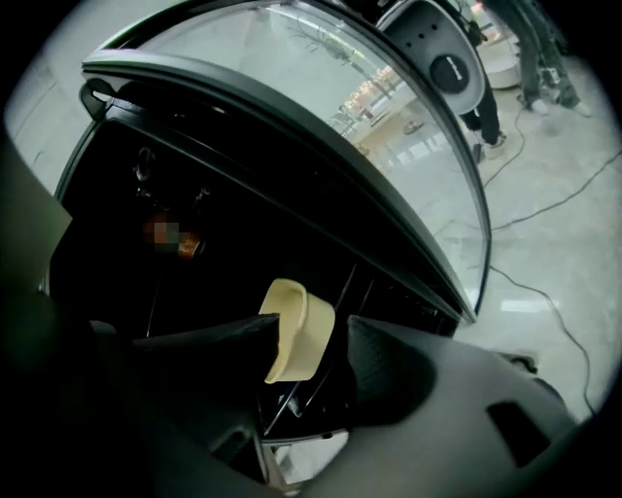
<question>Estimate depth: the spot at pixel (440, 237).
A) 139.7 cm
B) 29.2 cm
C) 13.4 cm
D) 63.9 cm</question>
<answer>D</answer>
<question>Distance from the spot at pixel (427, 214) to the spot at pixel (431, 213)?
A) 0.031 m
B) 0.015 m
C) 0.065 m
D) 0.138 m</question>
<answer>A</answer>
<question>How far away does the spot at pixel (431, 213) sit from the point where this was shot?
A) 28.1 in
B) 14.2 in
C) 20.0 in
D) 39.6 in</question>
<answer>A</answer>
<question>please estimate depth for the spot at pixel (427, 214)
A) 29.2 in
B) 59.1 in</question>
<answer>A</answer>
